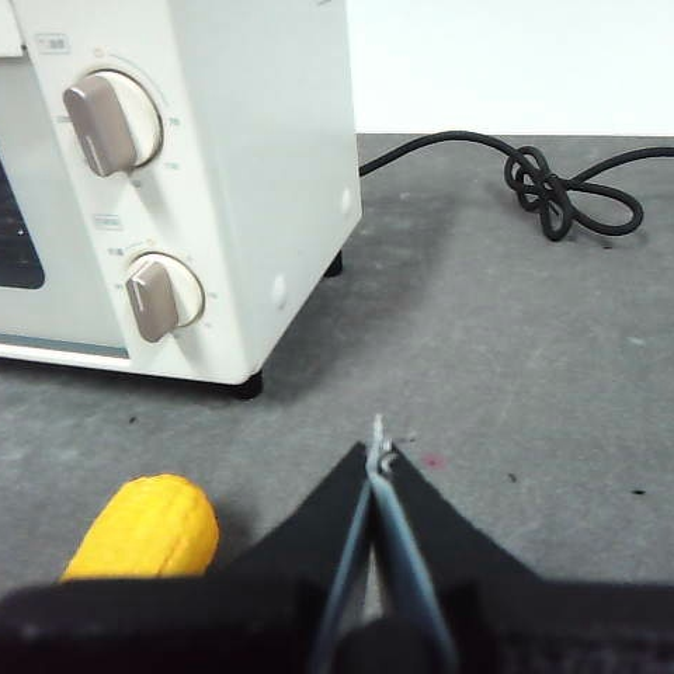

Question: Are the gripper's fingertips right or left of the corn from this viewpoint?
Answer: right

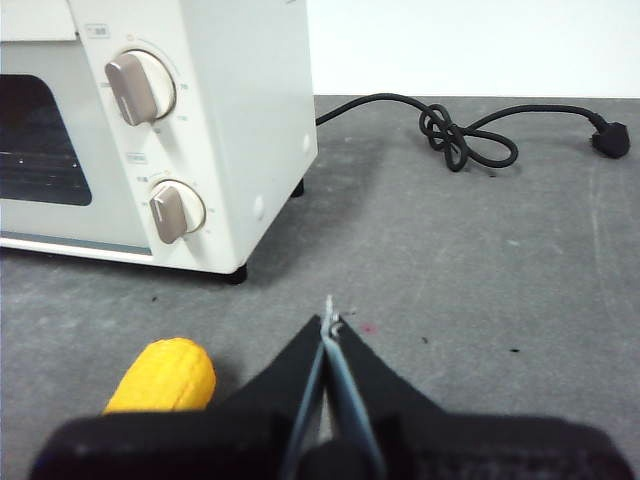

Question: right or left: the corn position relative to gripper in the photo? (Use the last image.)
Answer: left

